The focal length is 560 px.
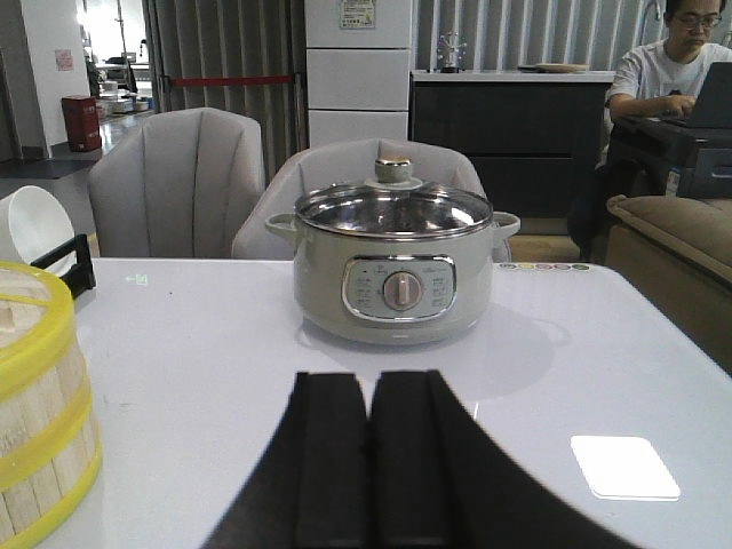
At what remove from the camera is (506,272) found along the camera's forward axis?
2.840 feet

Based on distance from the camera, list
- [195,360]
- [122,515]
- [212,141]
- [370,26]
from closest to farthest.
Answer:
[122,515] < [195,360] < [212,141] < [370,26]

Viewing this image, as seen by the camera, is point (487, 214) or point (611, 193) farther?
point (611, 193)

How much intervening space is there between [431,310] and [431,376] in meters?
0.48

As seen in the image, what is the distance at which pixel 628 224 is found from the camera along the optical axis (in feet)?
5.26

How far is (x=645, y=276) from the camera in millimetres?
1489

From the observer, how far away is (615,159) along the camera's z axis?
2.20 m

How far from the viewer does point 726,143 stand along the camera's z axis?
165.5 cm

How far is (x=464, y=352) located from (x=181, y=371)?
12.18 inches

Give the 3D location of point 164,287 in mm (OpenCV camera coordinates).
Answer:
(-280, 37, 799)

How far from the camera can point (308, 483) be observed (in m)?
0.09

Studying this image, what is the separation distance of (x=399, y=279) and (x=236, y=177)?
96.4 centimetres

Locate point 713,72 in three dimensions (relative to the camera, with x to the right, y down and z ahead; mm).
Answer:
(1116, -600, 1806)

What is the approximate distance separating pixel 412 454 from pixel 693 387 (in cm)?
58.7

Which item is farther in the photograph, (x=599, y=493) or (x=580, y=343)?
(x=580, y=343)

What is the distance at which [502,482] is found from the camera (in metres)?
0.08

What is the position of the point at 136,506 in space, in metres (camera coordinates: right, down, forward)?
(-0.167, 0.181, 0.420)

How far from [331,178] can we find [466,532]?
993 mm

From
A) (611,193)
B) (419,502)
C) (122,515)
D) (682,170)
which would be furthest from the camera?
(611,193)

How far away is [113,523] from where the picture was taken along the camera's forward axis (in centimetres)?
40.5

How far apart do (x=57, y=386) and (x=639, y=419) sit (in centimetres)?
48.5

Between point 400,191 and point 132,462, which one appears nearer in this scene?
point 132,462

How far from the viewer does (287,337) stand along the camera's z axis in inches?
26.19
